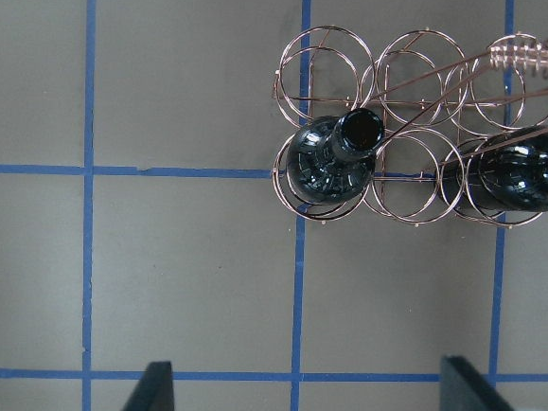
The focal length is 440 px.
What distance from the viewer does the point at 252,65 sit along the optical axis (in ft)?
1.637

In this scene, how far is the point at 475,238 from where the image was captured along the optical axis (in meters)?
0.519

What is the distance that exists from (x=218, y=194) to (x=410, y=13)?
30.4cm

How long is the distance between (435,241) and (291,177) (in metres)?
0.247

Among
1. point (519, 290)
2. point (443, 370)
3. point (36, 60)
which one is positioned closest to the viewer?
point (443, 370)

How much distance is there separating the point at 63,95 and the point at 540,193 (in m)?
0.486

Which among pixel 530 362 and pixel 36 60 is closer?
pixel 36 60

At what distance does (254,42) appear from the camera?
0.497m

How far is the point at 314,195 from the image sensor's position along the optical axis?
1.150ft

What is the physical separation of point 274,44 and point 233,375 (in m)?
0.389

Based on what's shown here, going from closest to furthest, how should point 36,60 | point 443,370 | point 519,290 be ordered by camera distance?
1. point 443,370
2. point 36,60
3. point 519,290

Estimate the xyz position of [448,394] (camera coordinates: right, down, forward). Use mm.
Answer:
(55, 60, 139)

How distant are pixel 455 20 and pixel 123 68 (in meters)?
0.386

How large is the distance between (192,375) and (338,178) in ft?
1.057

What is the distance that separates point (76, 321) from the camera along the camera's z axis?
50.8 centimetres

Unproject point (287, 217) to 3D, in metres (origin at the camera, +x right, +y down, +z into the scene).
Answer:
(0.015, 0.014, 0.510)

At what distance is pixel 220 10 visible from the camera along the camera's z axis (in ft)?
1.621

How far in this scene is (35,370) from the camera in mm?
510

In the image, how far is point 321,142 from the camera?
1.047ft

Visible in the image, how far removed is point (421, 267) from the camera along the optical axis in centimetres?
51.9

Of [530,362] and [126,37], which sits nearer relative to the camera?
[126,37]

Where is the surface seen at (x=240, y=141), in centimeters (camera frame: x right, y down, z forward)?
(-3.8, -7.4, 50.3)

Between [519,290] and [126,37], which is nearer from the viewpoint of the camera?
[126,37]
